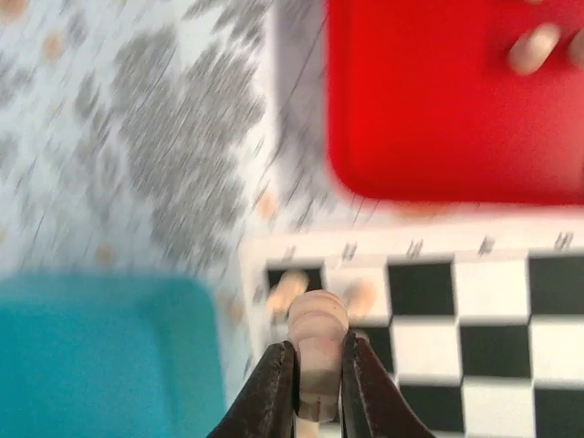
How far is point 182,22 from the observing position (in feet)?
0.785

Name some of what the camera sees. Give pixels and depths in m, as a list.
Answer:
- teal box (57, 356): 0.315 m

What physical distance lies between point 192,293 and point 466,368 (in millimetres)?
170

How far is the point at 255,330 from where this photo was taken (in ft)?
0.852

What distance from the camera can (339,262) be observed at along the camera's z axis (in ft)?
0.768

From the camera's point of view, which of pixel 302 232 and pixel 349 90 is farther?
pixel 302 232

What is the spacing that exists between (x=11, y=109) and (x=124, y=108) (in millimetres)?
97

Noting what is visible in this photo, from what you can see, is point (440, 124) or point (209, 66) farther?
point (209, 66)

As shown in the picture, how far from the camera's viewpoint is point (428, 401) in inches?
9.13

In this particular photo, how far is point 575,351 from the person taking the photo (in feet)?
0.662

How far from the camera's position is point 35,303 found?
23.5 cm

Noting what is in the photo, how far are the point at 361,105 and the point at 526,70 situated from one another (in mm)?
81

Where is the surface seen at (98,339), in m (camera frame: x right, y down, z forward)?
(-0.144, 0.090, 0.300)

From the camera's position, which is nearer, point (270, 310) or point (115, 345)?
point (270, 310)

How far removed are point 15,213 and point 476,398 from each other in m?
0.345

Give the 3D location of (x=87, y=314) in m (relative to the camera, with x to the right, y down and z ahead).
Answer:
(-0.114, 0.053, 0.224)

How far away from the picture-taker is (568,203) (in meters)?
0.182

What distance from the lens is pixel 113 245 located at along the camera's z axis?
0.931 ft
